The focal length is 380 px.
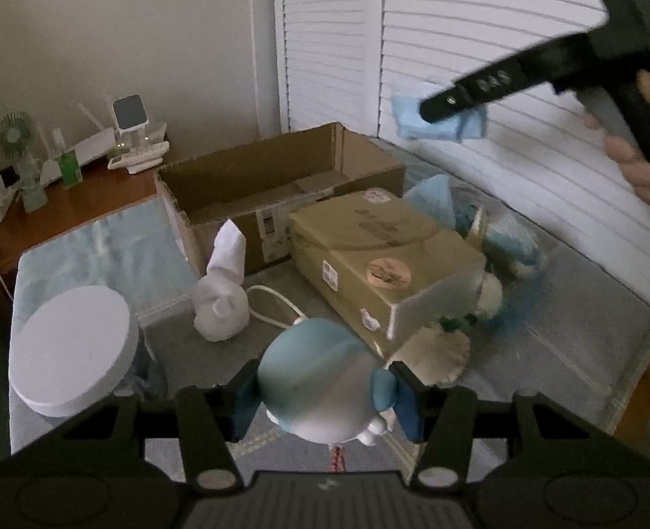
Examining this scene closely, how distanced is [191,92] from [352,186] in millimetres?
765

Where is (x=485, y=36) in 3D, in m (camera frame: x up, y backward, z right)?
(0.284, -0.374, 0.197)

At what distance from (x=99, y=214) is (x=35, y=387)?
0.475 metres

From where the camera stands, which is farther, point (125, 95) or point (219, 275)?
point (125, 95)

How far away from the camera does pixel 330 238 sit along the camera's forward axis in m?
0.277

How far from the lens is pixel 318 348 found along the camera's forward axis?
0.425ft

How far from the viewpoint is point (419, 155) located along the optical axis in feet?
1.854

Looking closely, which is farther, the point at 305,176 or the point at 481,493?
the point at 305,176

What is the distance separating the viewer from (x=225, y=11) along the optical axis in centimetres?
80.0

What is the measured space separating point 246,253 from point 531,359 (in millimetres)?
252

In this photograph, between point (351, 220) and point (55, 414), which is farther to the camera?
point (351, 220)

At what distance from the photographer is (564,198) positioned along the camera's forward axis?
36.9cm

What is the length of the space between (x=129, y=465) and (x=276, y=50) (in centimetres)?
106.7

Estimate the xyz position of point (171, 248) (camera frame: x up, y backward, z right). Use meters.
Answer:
(0.018, -0.375, -0.161)

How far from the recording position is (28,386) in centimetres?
16.3

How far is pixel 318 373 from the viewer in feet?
0.406

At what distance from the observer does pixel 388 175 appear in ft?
1.194
